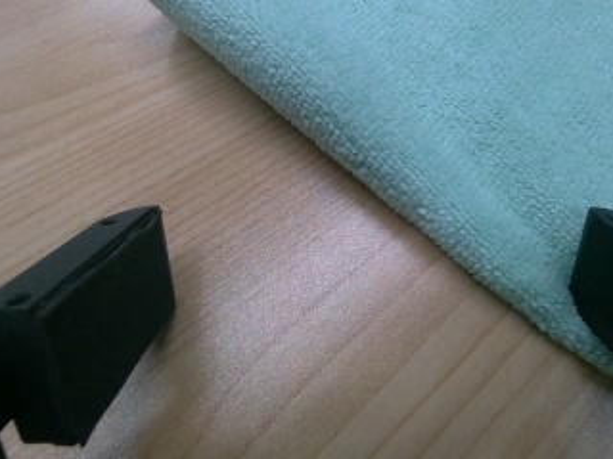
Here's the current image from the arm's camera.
The depth of pixel (307, 144) is 113 mm.
Measured from the camera, pixel (136, 23) is 134 mm away.
Pixel (263, 29) lies at a distance from pixel (127, 161) of about 50 mm.
Looking through the camera, pixel (493, 398) is about 84 mm away.
The range from the camera to pixel (332, 67) is 94 mm.
